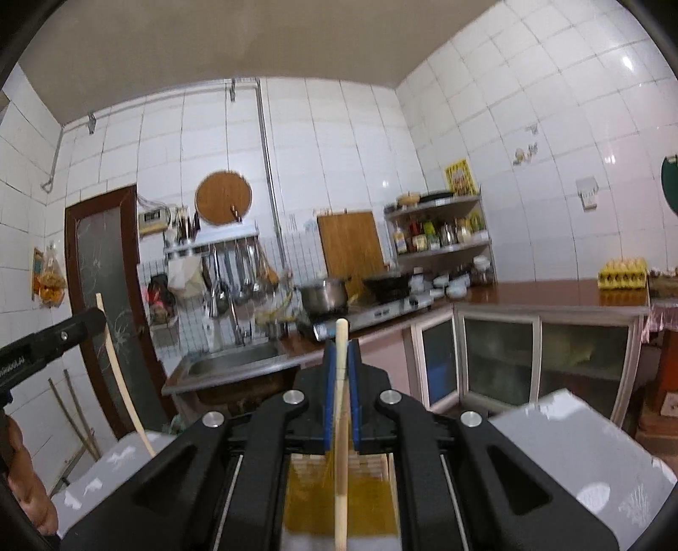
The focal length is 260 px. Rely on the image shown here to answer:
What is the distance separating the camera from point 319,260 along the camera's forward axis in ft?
5.623

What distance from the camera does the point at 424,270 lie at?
195.3 cm

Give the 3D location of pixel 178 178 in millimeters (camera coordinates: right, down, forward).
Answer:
(-1039, -642, 1360)

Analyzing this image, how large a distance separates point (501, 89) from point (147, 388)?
3080mm

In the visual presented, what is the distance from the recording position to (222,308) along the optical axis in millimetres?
1378

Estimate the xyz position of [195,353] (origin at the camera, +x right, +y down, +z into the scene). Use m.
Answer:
(-0.843, 0.439, 1.319)

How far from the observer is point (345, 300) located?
4.459 feet

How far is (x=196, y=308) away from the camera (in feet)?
4.582

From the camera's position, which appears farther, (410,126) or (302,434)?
(410,126)

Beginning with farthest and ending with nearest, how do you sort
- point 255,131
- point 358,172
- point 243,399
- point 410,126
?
point 410,126 > point 358,172 > point 255,131 > point 243,399

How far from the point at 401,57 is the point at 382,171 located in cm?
110.8

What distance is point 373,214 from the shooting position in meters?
1.890

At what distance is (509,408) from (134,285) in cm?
230.1

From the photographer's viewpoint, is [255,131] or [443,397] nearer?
[443,397]

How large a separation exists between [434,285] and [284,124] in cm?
165.4

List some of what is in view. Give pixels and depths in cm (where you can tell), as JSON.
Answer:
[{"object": "chopstick", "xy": [341, 424]}, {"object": "countertop", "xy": [551, 294], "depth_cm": 98.9}]

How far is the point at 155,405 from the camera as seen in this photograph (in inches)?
48.91

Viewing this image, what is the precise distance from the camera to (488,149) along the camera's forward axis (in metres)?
1.463
